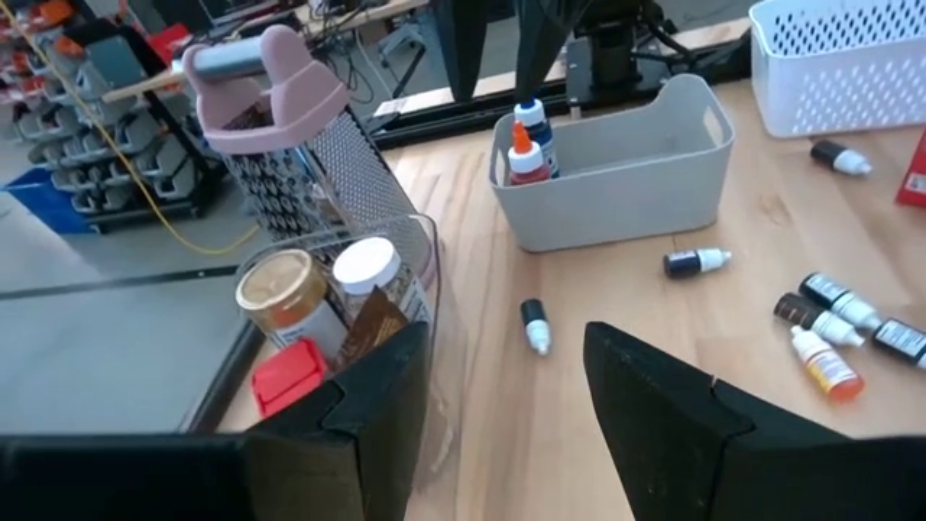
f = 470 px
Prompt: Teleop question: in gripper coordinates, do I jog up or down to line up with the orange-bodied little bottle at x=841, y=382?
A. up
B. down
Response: B

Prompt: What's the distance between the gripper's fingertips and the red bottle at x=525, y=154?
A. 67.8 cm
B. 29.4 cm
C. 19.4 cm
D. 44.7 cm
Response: B

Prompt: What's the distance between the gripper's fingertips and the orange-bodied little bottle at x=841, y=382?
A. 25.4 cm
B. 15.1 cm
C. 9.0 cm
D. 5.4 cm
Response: A

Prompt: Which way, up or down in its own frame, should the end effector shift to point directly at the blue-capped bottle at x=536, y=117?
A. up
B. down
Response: A

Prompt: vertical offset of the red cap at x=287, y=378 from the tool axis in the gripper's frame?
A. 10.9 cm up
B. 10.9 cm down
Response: B

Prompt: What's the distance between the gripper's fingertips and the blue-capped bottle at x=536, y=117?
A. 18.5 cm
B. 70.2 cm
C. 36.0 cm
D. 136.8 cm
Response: C

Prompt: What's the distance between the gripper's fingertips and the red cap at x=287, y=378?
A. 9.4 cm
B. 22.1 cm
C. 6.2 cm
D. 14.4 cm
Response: B

